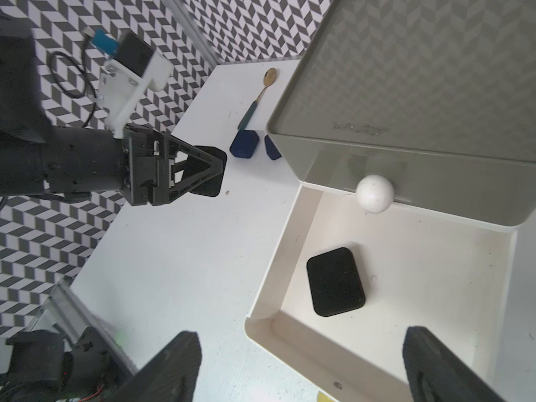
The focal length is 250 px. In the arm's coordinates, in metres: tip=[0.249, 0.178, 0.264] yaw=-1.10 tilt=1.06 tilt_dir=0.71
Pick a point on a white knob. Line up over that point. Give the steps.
White knob: at (374, 189)
Going straight down, the gripper lands at: (365, 353)
Error right in the image ≈ 0.037 m
Error up in the image ≈ 0.093 m
Image right, in the arm's axes = (cos(yaw), sin(yaw)) = (cos(-1.10), sin(-1.10)) = (0.454, -0.891)
Image up, in the arm's axes = (-sin(yaw), cos(yaw)) = (0.891, 0.454)
Move = error right · image right + error up · image up = 0.037 · (0.454, -0.891) + 0.093 · (0.891, 0.454) = (0.100, 0.009) m
Goal = tip + move = (0.249, 0.178) + (0.100, 0.009) = (0.349, 0.187) m
Distance to move = √(0.100² + 0.009²) = 0.100 m
Already lined up (within 0.02 m)? 0.100 ≥ 0.02, so no
